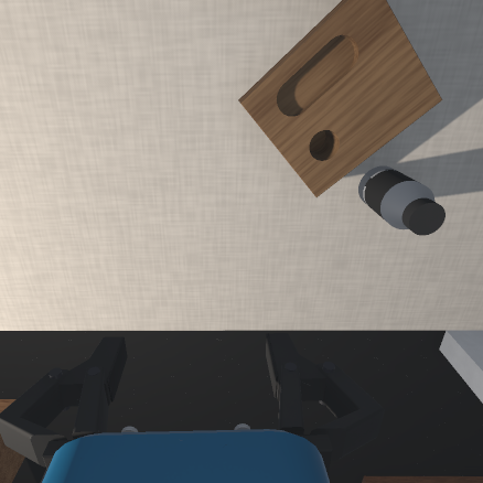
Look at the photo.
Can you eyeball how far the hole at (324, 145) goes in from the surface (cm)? 4.6
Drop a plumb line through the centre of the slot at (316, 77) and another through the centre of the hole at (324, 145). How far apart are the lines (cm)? 5.8
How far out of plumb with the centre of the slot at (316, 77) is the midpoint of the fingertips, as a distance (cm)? 14.5
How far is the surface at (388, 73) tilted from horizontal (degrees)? 0
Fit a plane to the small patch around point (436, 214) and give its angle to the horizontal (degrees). 0
